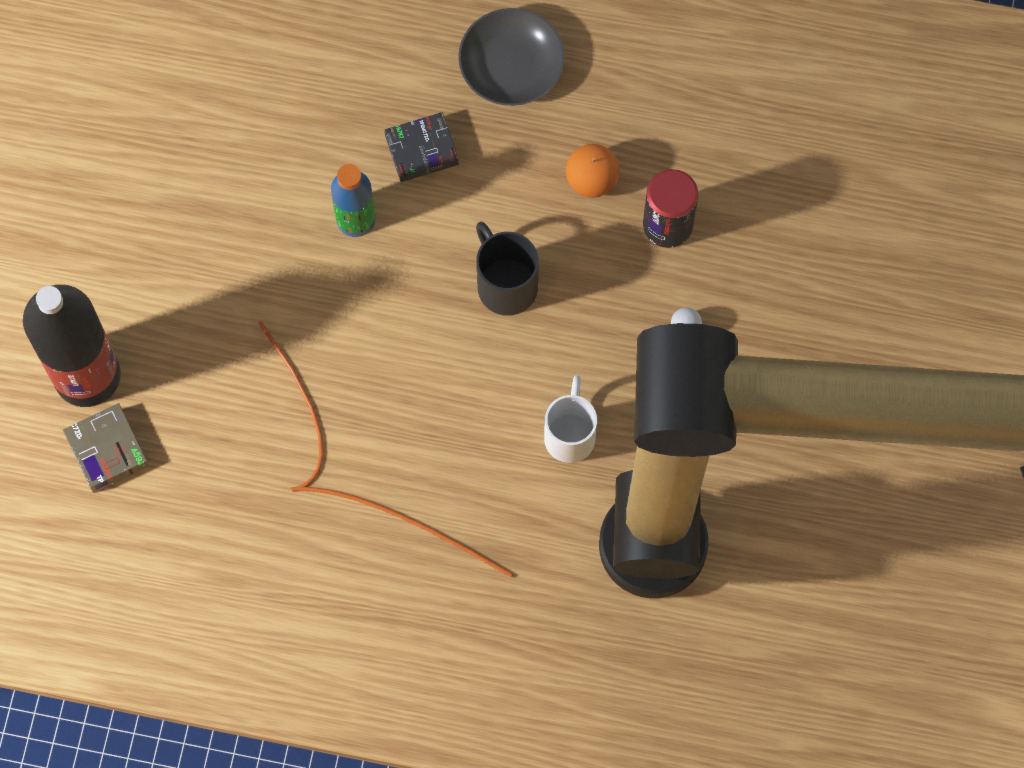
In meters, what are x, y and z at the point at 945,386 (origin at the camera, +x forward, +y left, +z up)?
(2.931, -0.448, -0.003)

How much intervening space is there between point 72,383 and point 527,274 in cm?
60.7

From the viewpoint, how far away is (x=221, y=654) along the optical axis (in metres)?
3.559

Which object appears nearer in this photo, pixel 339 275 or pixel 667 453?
pixel 667 453

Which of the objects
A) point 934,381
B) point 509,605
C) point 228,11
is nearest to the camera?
point 934,381

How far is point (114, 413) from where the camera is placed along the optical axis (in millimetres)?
3623

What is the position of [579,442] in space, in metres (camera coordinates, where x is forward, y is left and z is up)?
(3.550, -0.085, -0.073)

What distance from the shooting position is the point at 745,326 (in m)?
3.683

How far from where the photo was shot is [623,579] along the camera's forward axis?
3.550 meters

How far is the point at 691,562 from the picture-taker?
135.50 inches

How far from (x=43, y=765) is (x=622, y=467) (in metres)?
1.088

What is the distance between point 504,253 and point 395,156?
7.78 inches

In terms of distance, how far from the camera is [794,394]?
2.910 meters

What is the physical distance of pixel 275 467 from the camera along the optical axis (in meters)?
3.630

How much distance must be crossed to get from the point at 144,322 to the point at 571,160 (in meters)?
0.594

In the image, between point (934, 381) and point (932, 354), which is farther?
point (932, 354)

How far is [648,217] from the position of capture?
365.0cm
